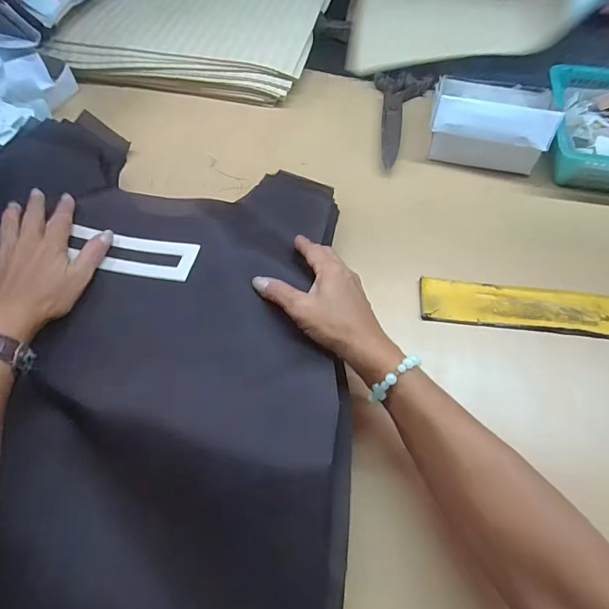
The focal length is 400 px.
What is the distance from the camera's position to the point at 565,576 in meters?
0.206

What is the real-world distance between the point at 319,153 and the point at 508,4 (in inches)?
15.66

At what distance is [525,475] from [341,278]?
18.1 cm

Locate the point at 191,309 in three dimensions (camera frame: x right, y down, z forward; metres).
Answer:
(-0.097, 0.005, 0.342)

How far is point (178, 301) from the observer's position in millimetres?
346

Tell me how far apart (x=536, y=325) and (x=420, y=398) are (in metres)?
0.188

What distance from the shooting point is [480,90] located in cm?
51.4

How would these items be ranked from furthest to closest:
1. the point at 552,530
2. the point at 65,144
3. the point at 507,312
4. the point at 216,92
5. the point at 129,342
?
the point at 216,92 → the point at 65,144 → the point at 507,312 → the point at 129,342 → the point at 552,530

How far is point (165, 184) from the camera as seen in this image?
484 millimetres

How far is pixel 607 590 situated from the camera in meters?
0.199

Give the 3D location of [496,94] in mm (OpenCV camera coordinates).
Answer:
(248, -271, 511)

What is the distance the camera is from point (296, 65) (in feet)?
1.796

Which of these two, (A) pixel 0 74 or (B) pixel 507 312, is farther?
(A) pixel 0 74

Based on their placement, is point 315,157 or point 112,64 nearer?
point 315,157

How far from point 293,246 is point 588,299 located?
29.8 centimetres

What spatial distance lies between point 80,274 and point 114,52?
1.325 feet

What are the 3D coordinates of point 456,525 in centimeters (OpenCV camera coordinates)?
(9.5, 13.8, 24.8)

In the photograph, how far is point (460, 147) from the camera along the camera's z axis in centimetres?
46.0

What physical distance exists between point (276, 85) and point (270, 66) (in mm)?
28

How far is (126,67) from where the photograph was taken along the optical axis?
0.570 meters

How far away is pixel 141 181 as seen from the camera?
48.3 centimetres

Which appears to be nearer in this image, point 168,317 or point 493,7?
point 168,317

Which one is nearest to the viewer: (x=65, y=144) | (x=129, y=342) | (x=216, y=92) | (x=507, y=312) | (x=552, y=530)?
(x=552, y=530)
